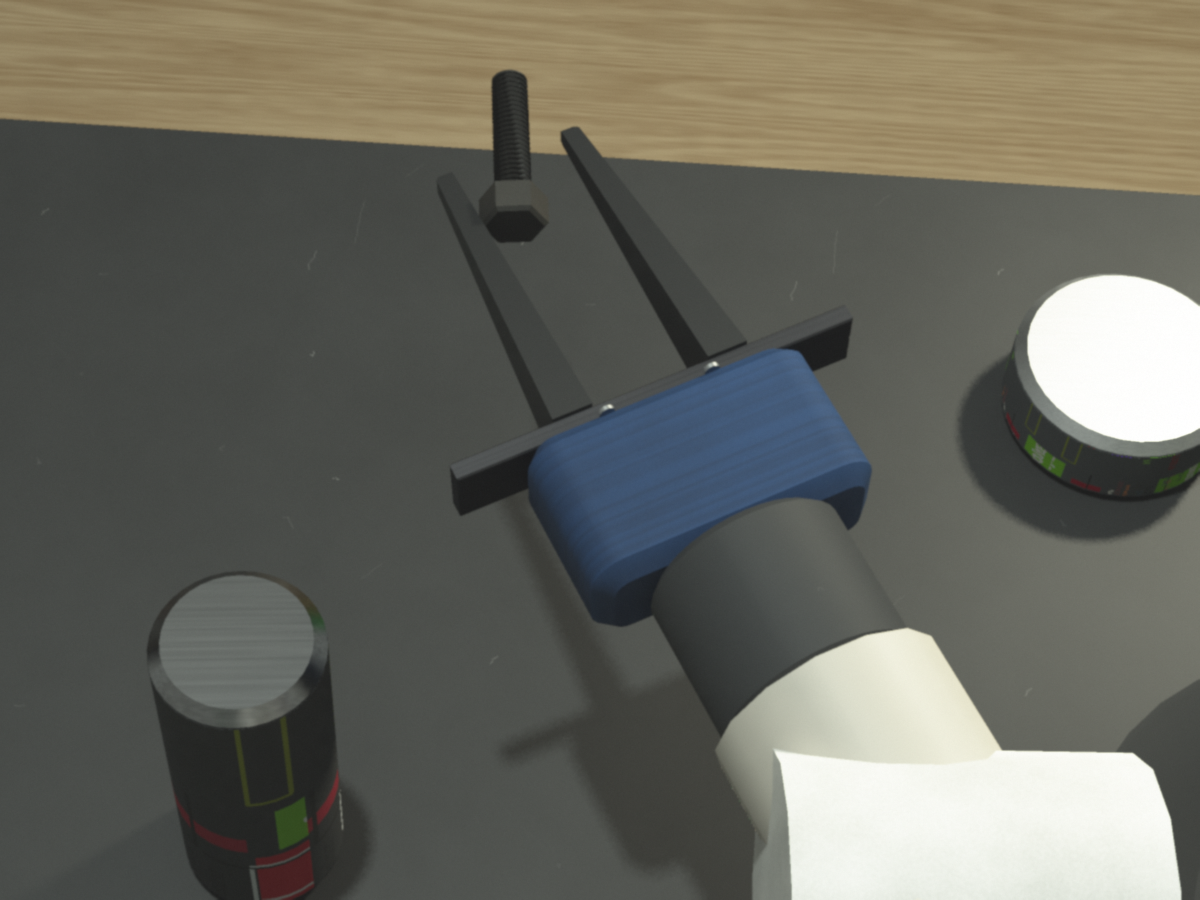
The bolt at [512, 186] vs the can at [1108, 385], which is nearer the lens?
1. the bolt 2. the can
1
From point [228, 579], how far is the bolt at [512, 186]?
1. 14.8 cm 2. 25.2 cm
1
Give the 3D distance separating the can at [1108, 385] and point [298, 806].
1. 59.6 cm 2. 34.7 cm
2
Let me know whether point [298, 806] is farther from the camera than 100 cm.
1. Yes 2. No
2
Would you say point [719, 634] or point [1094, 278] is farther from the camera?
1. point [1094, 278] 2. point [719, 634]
1
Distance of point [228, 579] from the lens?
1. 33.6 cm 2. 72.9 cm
2
